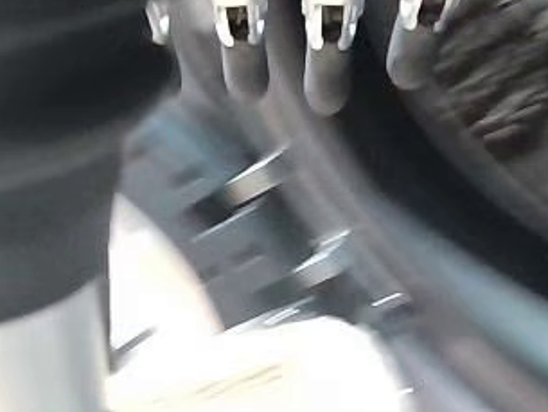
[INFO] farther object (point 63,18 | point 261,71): Point 261,71
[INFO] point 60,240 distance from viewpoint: 6.7 cm
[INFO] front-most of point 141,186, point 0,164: Point 0,164
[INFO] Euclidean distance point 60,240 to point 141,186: 22.7 cm
